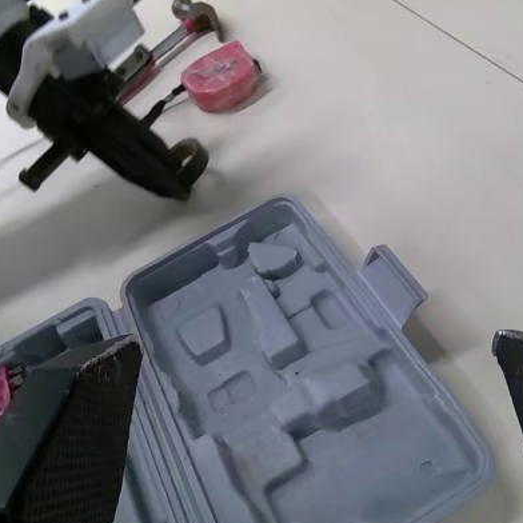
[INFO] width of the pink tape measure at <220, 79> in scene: 0.06 meters
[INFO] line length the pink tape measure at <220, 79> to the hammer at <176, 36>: 0.11 meters
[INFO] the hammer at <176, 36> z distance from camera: 0.47 meters
